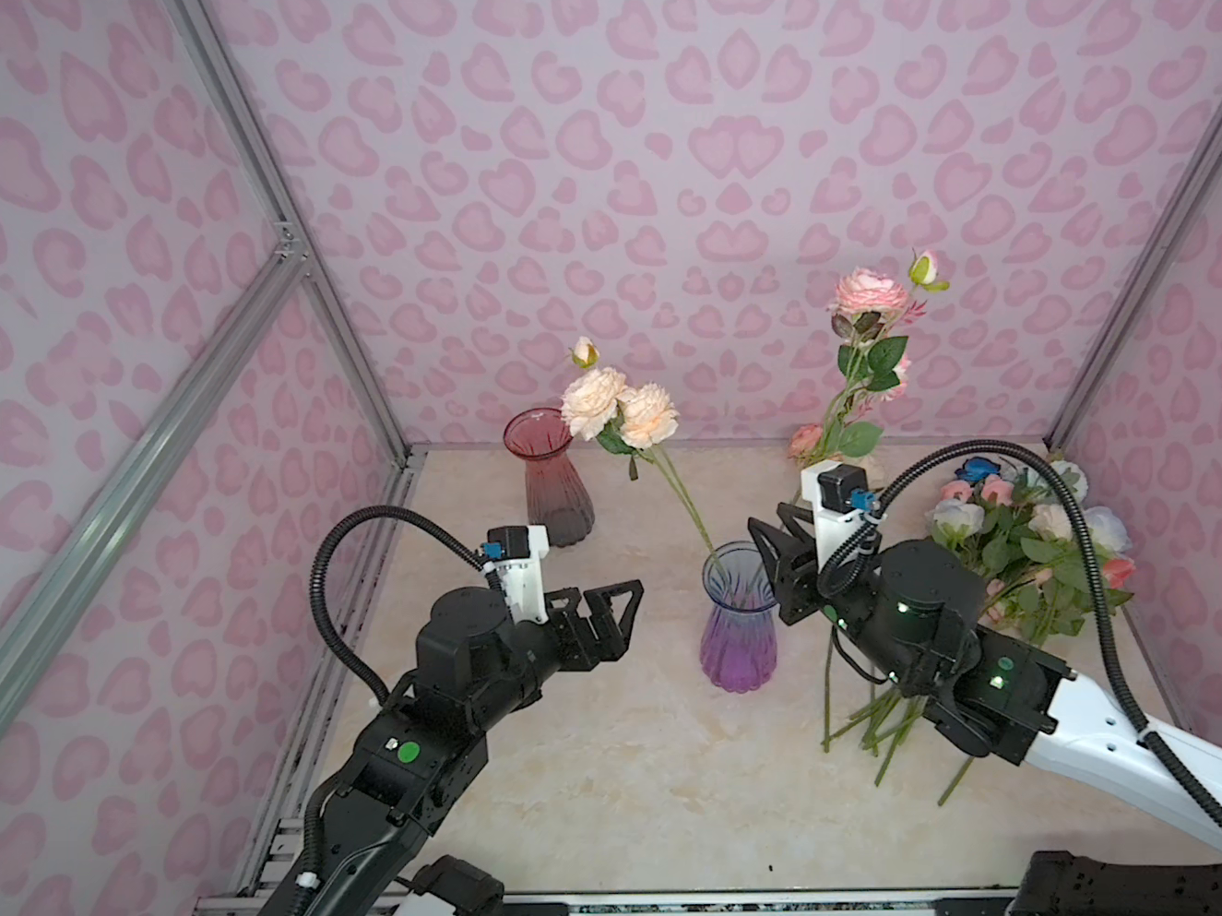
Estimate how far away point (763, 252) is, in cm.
99.6
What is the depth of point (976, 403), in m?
1.207
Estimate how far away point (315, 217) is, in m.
0.944
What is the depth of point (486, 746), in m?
0.542
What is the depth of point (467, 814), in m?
0.840
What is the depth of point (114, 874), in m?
0.675
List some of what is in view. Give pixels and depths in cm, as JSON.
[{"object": "peach carnation flower stem", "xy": [630, 422], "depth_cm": 70.5}, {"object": "left aluminium frame profile", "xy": [296, 266], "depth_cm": 90.7}]
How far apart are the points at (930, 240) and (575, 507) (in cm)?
64.3
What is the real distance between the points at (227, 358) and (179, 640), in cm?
31.9
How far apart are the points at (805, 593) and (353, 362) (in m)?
0.865
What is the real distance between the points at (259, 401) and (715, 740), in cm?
73.7
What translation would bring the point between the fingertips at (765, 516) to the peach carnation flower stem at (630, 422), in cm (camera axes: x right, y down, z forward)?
-13.4, -9.5, 3.7
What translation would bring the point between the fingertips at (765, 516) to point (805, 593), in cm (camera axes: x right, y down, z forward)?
2.6, 6.4, -8.1
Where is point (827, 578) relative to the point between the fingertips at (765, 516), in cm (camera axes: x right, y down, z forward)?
3.6, 4.7, -12.6
